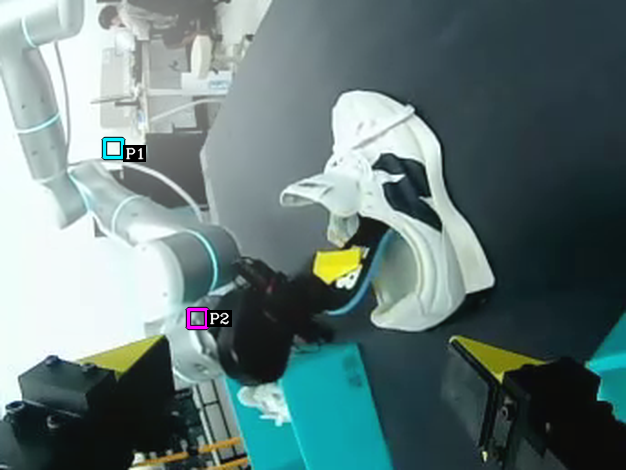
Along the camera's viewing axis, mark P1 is 3.21 m out.
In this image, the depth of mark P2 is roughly 0.42 m.
